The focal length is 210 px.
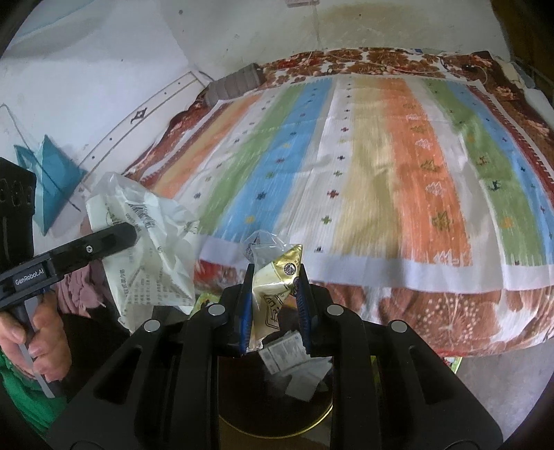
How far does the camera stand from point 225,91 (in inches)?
41.95

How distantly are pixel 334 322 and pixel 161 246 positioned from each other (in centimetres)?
12.7

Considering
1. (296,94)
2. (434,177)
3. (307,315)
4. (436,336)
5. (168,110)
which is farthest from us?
(168,110)

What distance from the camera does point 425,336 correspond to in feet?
0.694

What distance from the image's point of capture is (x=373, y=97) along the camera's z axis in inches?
21.73

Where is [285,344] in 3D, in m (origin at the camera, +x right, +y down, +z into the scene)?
(0.023, 0.274, 0.409)

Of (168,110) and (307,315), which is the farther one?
(168,110)

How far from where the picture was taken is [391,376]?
46mm

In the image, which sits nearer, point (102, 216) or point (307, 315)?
point (307, 315)

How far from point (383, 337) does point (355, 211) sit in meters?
0.278

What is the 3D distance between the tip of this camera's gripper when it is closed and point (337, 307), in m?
0.055

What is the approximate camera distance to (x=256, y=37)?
958 millimetres

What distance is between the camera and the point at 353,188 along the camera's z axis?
1.164 ft

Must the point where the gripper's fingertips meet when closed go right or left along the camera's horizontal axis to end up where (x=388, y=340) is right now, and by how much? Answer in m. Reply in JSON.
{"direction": "right", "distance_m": 0.040}

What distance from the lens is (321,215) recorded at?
1.103ft

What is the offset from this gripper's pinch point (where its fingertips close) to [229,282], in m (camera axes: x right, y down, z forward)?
(-0.081, 0.074, 0.229)

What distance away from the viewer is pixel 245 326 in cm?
7.5

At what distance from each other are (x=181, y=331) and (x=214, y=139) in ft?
2.507

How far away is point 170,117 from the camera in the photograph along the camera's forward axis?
3.740ft

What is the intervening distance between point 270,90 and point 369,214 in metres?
0.876

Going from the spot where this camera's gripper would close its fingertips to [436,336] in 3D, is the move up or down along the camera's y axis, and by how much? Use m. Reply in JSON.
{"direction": "down", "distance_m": 0.130}

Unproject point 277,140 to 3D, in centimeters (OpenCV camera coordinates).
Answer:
(0.9, -21.6, 55.7)

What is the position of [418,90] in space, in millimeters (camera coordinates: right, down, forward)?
(503, -451, 517)

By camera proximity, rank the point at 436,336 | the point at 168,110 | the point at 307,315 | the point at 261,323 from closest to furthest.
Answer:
the point at 307,315 → the point at 261,323 → the point at 436,336 → the point at 168,110

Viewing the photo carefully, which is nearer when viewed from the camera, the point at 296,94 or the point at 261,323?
the point at 261,323

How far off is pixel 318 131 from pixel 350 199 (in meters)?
0.263

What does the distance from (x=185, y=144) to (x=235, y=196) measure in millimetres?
561
